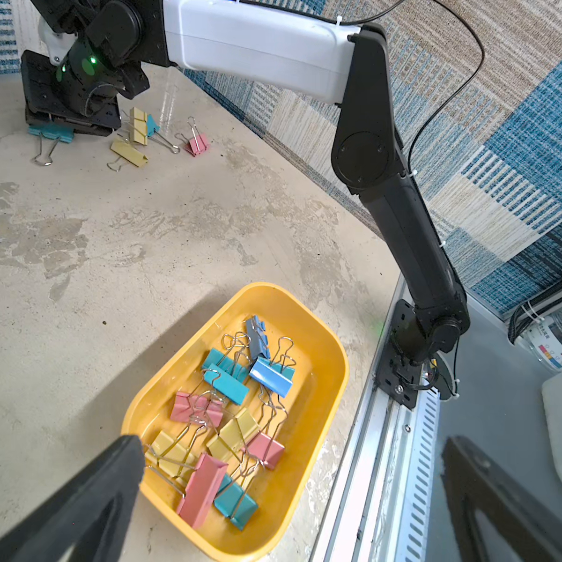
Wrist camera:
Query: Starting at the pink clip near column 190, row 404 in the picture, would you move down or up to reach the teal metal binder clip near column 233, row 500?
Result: Down
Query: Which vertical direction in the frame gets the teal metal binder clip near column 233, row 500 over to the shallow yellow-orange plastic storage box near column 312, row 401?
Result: Up
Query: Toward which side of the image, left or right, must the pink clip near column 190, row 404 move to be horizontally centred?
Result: Right
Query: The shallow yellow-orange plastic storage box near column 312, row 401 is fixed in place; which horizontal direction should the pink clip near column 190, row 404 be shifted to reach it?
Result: Right
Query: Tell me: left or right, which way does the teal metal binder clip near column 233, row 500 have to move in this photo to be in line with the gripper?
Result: Right
